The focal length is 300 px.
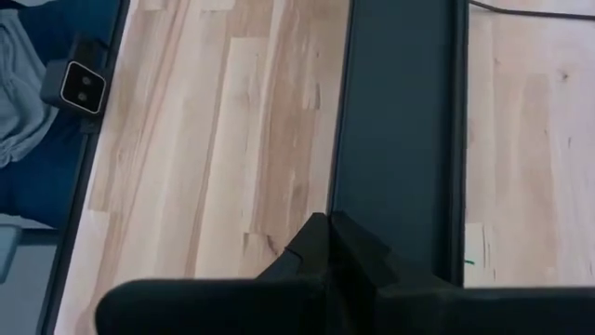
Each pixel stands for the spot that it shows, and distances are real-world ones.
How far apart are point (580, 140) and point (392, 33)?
248mm

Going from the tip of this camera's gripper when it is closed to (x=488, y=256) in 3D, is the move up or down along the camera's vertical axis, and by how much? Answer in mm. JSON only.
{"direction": "down", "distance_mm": 53}

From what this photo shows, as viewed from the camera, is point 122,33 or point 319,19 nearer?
point 319,19

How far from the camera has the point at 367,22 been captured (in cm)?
11.7

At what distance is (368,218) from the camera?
108 mm

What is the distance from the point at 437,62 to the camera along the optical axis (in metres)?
0.12

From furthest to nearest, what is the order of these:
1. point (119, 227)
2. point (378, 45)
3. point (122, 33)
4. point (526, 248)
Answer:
point (122, 33), point (119, 227), point (526, 248), point (378, 45)

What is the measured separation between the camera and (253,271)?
27.6cm

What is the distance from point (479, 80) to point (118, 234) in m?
0.38

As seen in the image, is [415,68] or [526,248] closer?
[415,68]

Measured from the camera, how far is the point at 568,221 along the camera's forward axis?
24.3cm

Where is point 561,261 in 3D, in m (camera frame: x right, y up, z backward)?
(0.210, -0.073, -0.238)

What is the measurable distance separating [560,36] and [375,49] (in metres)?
0.28

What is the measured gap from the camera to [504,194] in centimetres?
25.5

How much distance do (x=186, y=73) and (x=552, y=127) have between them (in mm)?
363

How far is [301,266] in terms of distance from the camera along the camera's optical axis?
0.212 ft

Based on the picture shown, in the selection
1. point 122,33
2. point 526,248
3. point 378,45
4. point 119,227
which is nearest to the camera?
point 378,45

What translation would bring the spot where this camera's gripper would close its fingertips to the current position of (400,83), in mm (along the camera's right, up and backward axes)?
(28, 52, -6)

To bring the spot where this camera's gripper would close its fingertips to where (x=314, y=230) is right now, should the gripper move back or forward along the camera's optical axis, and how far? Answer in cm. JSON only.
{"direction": "back", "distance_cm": 2.3}

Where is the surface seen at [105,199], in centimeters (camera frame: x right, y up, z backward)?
(-20.5, -3.2, -31.5)

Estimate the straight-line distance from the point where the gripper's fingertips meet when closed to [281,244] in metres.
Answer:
0.18

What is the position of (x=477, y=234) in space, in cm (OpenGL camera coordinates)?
(15.0, -5.5, -25.2)

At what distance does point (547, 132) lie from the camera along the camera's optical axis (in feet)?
0.85

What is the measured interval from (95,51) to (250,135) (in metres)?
0.22

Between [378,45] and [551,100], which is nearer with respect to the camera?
[378,45]

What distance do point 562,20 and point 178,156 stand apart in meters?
0.39

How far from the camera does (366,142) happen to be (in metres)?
0.11
